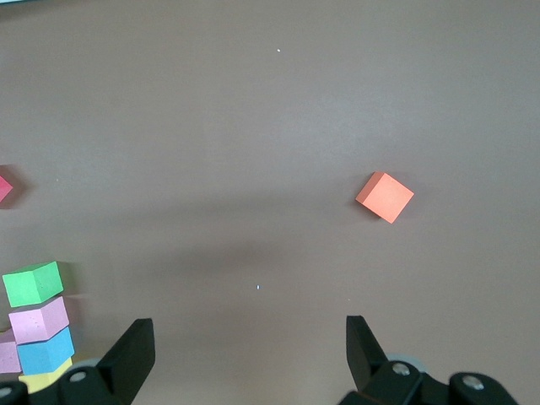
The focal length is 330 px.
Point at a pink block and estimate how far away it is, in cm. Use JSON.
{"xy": [36, 322], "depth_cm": 59.1}
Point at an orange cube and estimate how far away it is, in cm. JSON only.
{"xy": [385, 196], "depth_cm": 53.1}
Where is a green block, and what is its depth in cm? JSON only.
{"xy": [32, 284], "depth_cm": 58.1}
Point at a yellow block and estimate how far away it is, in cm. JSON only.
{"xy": [38, 381], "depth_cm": 60.8}
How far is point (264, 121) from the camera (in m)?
0.58
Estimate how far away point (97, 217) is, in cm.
62.1
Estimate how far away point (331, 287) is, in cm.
61.4
